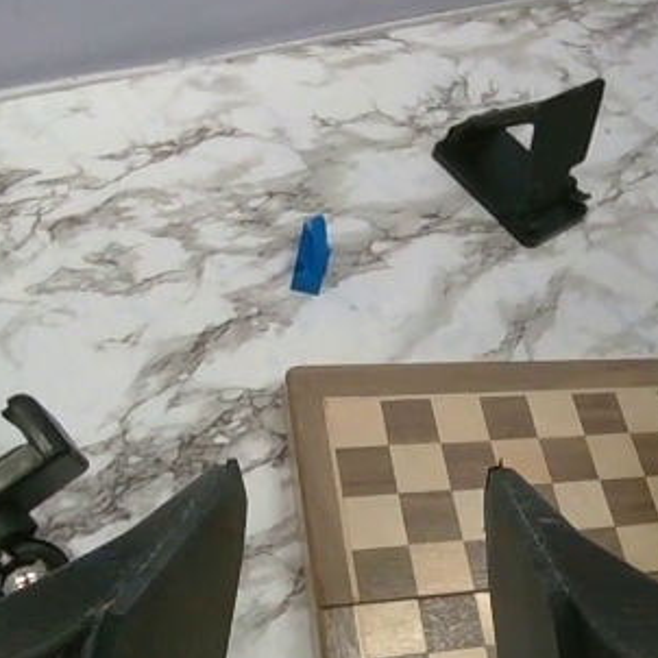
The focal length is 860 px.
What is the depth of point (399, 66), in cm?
71.2
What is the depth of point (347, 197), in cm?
61.6
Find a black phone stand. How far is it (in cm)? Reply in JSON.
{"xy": [528, 186], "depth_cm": 61.1}
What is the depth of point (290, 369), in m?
0.497
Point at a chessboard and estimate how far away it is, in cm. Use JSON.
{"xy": [635, 445], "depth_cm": 52.1}
